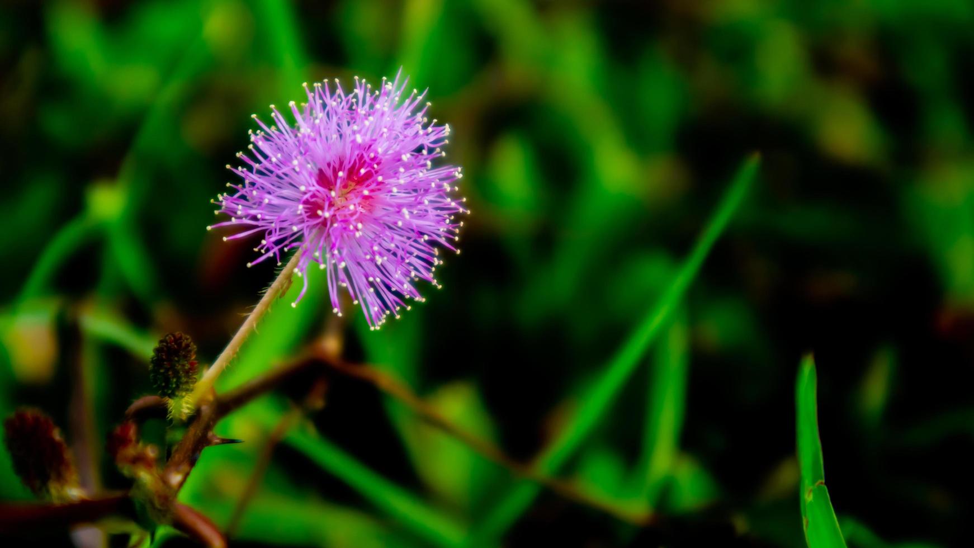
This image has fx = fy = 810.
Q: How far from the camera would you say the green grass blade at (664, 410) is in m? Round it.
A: Maybe 0.09 meters.
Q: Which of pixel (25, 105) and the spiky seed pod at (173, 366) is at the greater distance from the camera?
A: Pixel (25, 105) lies farther out.
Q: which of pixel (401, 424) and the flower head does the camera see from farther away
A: pixel (401, 424)
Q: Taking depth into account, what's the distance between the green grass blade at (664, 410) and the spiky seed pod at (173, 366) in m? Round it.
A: Estimated: 0.05 meters.
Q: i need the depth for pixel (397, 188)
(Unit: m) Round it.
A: I'd estimate 0.06 meters.
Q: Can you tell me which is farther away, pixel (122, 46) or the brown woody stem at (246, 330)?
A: It's pixel (122, 46).
